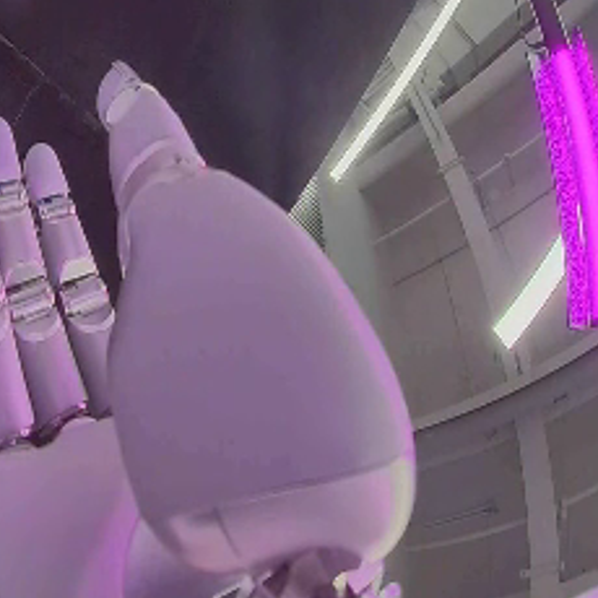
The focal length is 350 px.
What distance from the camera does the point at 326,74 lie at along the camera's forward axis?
106.6 centimetres

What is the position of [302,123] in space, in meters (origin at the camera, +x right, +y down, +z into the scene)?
(0.032, -0.473, 1.163)

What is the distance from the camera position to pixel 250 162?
3.898ft

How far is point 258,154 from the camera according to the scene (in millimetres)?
1184

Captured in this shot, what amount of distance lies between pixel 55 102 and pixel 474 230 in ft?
7.16

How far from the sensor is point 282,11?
2.864 feet

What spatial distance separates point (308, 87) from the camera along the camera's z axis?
42.28 inches

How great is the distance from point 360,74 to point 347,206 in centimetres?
149.2

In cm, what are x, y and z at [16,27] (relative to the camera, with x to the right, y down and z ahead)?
(-67.9, -54.6, 55.5)

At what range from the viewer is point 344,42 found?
3.324ft

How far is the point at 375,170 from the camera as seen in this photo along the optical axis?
2.99m

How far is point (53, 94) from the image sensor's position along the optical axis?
27.99 inches

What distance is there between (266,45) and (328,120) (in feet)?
1.12

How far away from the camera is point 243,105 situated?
3.383ft

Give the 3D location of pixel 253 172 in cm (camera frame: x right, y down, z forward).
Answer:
(-15.3, -35.7, 121.8)

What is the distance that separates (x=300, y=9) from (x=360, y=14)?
0.692 feet
